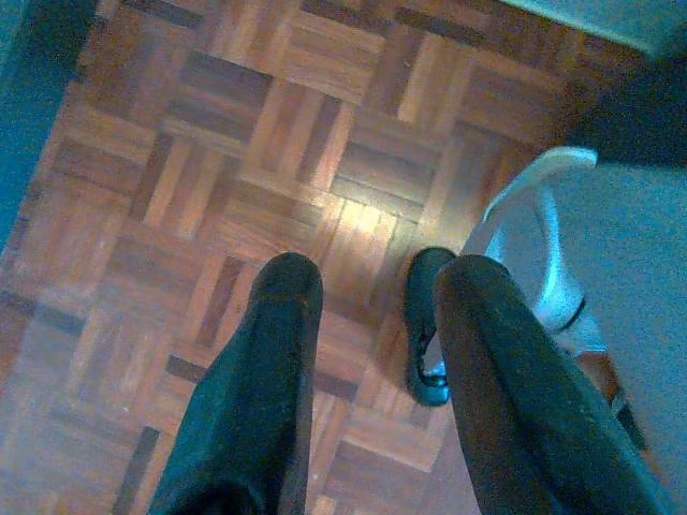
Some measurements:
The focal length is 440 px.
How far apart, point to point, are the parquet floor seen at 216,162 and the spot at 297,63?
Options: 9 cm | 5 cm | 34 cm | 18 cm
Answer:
18 cm
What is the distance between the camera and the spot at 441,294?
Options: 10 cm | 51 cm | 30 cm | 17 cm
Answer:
10 cm
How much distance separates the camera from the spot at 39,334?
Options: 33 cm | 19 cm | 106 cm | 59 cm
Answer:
59 cm
